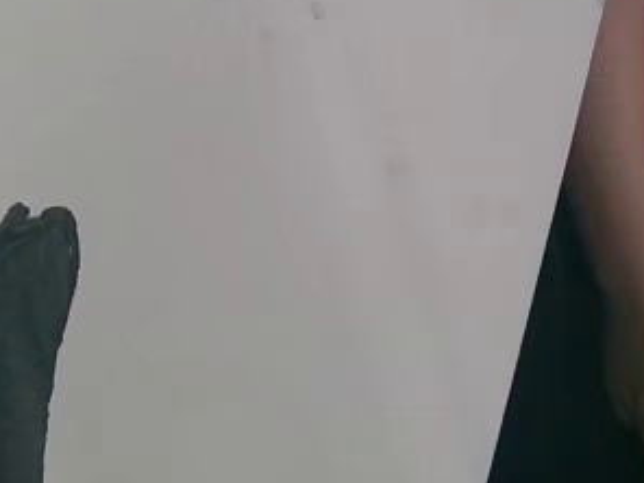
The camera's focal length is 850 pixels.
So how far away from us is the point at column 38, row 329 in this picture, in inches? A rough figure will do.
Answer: About 4 inches.
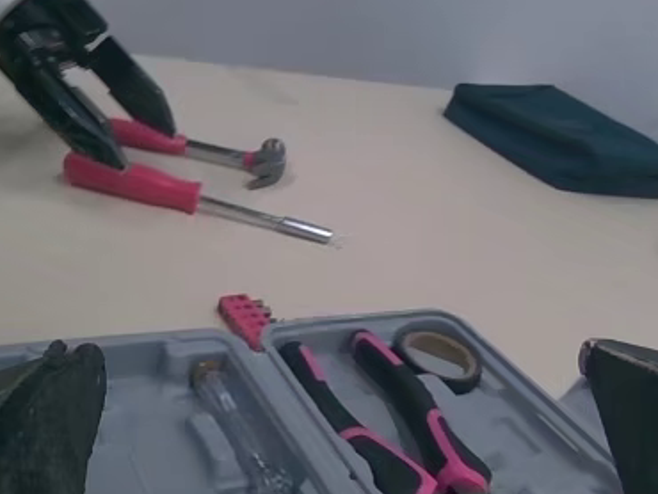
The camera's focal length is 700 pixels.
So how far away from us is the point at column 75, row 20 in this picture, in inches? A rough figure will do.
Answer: About 17 inches.
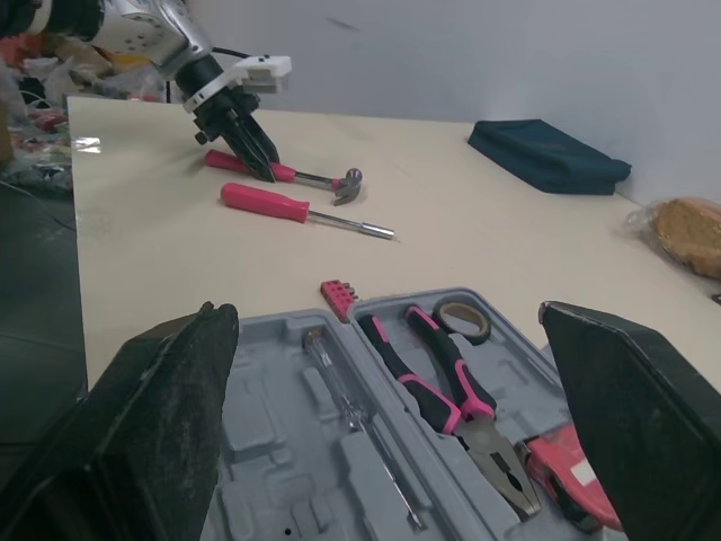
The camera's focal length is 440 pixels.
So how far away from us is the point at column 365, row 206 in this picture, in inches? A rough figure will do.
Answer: About 20 inches.
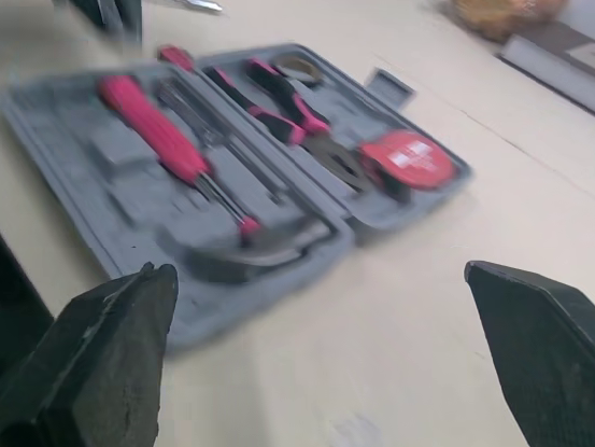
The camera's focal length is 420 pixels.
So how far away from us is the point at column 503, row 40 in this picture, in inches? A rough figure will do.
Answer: About 25 inches.
